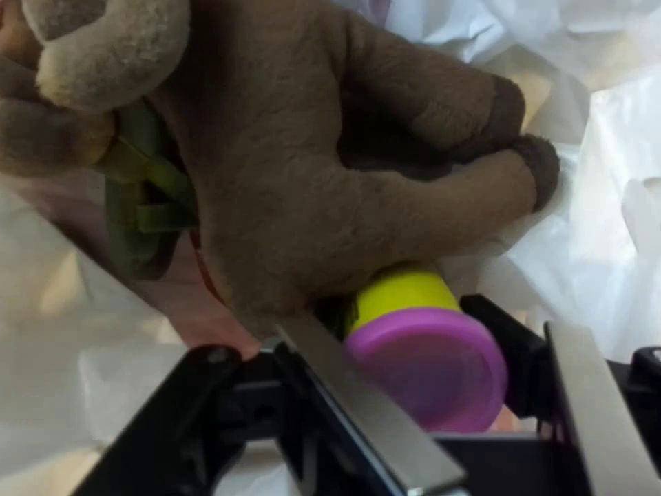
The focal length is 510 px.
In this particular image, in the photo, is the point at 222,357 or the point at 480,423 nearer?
the point at 222,357

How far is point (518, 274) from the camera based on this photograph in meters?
0.195

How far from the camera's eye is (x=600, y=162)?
6.82 inches

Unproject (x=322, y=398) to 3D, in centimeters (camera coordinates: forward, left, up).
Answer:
(9.4, 0.2, -2.8)

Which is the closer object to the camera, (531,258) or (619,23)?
(619,23)

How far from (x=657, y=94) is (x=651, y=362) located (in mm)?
88

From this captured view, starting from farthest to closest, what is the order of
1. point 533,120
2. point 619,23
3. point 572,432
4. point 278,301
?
point 533,120, point 619,23, point 278,301, point 572,432

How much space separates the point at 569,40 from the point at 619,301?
3.40 inches

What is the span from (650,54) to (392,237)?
4.14 inches

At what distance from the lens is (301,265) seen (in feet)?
0.432

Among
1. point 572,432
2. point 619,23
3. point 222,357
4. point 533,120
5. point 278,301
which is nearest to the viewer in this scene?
point 572,432

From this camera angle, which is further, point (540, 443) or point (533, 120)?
point (533, 120)

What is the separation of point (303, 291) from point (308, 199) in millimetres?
25

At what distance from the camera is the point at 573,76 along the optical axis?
0.576ft

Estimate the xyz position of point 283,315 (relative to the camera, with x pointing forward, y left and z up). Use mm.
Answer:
(137, 13, -18)

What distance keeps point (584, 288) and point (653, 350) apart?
48 mm

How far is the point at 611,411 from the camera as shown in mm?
95

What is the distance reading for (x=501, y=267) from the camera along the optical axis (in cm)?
19.9

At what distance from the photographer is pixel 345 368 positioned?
0.105 m

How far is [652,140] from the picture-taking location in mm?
162

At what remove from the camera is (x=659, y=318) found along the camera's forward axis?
154mm

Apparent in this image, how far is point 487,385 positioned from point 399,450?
61 millimetres

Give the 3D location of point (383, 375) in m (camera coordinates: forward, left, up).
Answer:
(0.130, -0.014, -0.033)
